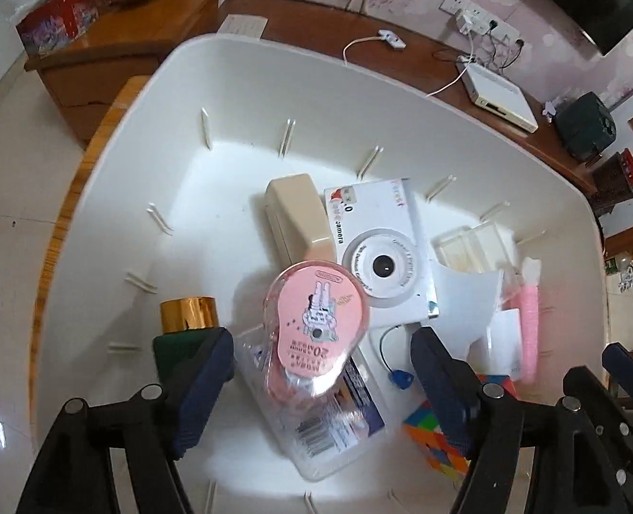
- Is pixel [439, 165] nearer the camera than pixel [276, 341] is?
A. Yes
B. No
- B.
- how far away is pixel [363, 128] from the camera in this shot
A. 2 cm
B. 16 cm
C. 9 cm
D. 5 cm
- B.
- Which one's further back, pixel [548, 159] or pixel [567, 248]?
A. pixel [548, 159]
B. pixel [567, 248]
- A.
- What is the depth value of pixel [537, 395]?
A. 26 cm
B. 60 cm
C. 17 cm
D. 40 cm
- C.
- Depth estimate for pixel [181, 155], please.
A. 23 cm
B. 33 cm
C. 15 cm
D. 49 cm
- C.
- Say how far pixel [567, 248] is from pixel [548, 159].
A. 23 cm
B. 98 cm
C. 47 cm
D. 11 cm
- B.
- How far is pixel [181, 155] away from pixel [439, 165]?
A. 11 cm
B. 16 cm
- B.
